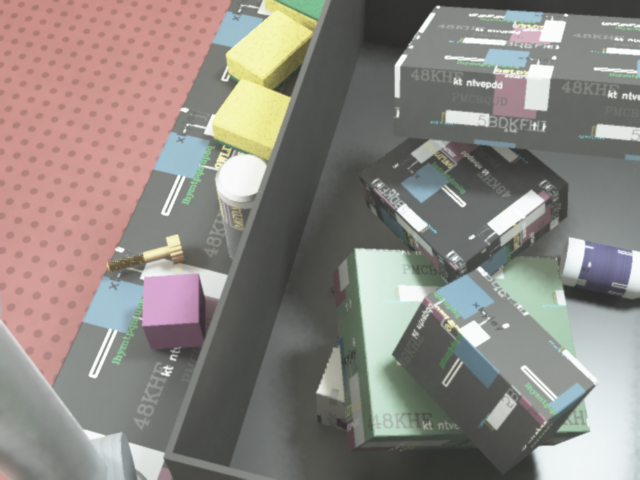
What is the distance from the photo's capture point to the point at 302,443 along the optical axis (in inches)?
33.66

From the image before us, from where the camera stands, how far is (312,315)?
0.92 m

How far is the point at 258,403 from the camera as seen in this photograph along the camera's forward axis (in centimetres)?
87.5

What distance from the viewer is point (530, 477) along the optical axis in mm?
836

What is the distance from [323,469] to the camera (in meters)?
0.84

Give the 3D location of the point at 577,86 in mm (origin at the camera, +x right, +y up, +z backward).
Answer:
(191, 114, -693)

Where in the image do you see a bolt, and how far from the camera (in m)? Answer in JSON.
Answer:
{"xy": [151, 256], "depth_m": 0.940}

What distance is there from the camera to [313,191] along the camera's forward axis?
3.213ft

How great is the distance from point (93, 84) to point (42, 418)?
156.1 centimetres

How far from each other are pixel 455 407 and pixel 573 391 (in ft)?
0.29

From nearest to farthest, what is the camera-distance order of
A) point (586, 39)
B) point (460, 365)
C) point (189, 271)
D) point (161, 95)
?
point (460, 365), point (586, 39), point (189, 271), point (161, 95)

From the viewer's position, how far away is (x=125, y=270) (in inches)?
37.56

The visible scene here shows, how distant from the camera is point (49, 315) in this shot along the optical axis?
1719 mm

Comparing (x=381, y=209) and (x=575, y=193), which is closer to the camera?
(x=381, y=209)

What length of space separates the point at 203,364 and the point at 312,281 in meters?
0.29

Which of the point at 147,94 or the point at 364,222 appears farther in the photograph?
the point at 147,94

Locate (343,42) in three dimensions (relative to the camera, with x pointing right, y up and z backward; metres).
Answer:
(0.024, 0.204, -0.964)

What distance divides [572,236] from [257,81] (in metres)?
0.38
